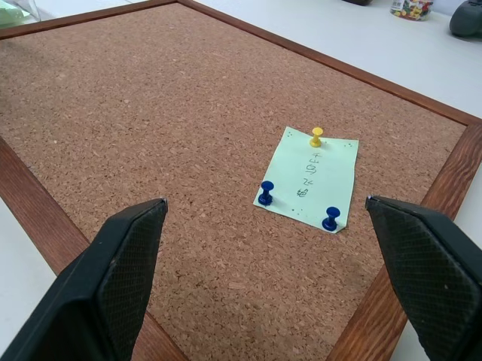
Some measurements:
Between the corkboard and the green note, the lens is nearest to the green note.
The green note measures 5.7 cm across.
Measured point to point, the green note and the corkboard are 13.2 cm apart.
